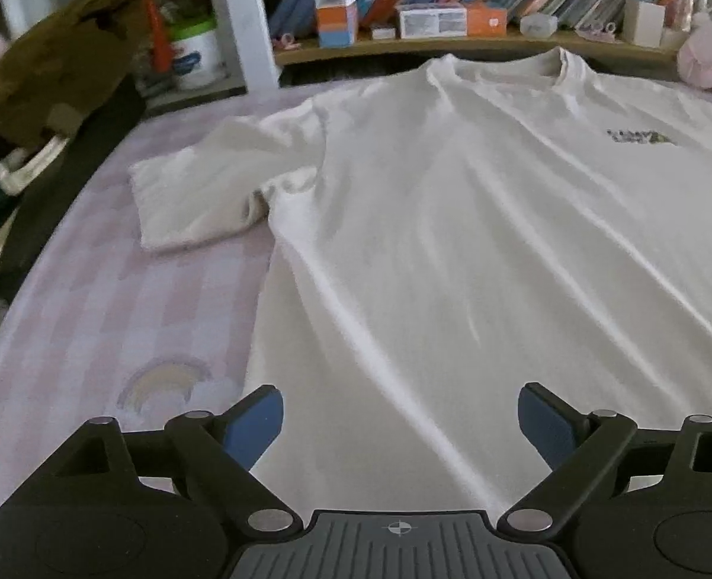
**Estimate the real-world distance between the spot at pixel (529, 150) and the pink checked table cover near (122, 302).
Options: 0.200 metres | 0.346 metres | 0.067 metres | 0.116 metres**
0.346 metres

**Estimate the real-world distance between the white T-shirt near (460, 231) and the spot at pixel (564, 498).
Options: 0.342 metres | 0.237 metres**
0.237 metres

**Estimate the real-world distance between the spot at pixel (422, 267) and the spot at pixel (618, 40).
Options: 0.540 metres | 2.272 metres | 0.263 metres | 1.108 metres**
0.540 metres

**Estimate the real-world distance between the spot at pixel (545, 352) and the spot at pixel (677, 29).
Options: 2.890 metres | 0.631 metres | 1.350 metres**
0.631 metres

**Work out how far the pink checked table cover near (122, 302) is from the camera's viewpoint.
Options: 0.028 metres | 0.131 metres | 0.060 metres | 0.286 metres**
0.286 metres

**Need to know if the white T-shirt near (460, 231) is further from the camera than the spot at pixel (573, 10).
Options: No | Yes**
No

